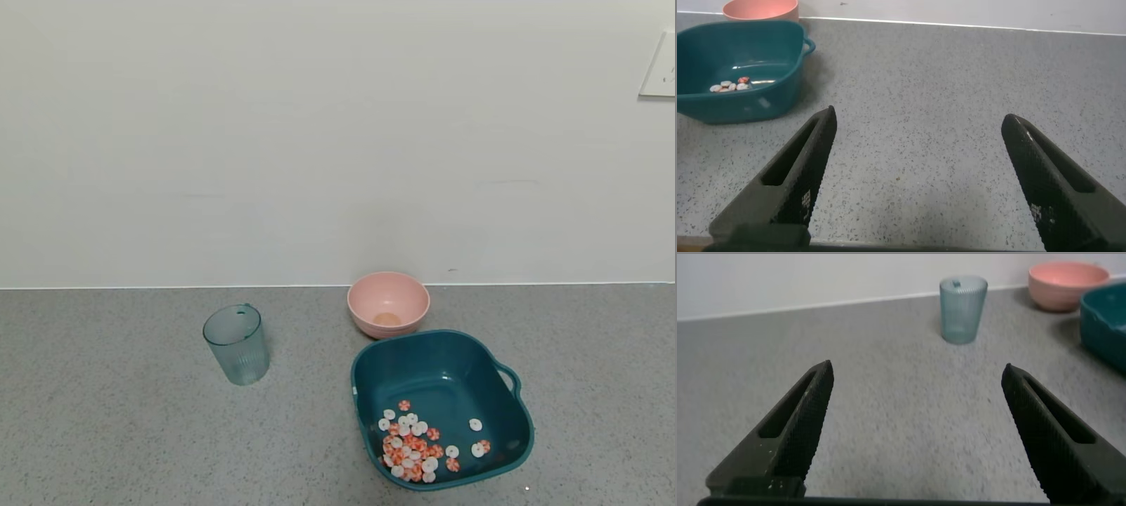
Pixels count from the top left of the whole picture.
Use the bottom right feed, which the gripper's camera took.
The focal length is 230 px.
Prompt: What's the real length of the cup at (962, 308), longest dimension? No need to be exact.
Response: 14 cm

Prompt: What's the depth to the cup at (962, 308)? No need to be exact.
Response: 39 cm

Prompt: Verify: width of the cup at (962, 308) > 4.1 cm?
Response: Yep

